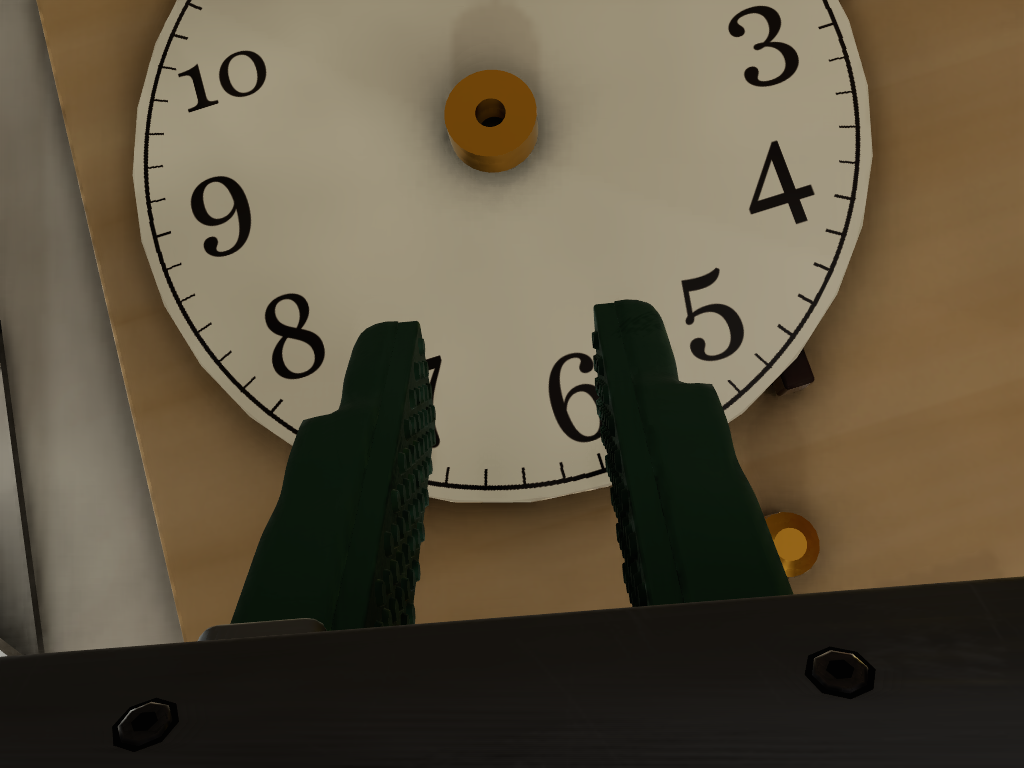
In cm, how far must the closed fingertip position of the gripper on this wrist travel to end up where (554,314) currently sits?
9.0

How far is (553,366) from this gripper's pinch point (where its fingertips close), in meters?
0.086

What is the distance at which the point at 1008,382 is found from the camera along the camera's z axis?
257mm

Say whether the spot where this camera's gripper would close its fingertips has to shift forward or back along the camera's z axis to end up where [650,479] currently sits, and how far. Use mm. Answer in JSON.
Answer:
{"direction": "back", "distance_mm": 50}

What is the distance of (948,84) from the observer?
0.272 m

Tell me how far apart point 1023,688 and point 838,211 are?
0.203 metres

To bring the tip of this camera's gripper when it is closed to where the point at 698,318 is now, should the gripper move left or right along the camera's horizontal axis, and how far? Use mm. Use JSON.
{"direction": "right", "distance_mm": 48}

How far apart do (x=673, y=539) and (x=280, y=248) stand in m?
0.184

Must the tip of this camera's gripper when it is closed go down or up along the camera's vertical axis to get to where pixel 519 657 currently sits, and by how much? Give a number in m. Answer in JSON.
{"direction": "down", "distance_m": 0.024}

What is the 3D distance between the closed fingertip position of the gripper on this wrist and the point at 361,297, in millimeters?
102

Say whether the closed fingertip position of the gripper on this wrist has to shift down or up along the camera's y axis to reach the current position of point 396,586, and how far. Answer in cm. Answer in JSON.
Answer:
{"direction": "down", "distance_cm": 2.8}

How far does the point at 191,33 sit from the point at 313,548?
214mm

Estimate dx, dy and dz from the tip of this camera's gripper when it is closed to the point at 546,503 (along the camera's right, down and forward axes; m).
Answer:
(0.009, 0.035, 0.095)

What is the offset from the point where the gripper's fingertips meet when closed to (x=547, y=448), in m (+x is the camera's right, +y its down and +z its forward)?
(0.009, 0.020, 0.082)

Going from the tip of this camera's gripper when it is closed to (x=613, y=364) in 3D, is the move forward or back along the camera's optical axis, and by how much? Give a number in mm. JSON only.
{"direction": "back", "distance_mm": 25}

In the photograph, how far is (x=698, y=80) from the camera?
261 mm

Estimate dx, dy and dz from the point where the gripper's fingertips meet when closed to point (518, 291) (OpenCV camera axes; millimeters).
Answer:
(2, -21, 90)

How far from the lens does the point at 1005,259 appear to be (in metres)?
0.262

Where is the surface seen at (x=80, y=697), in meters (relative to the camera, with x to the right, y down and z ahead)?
(-0.033, 0.024, 0.074)

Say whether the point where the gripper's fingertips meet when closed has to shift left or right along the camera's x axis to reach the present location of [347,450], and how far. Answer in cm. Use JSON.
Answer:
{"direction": "left", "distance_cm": 2.1}
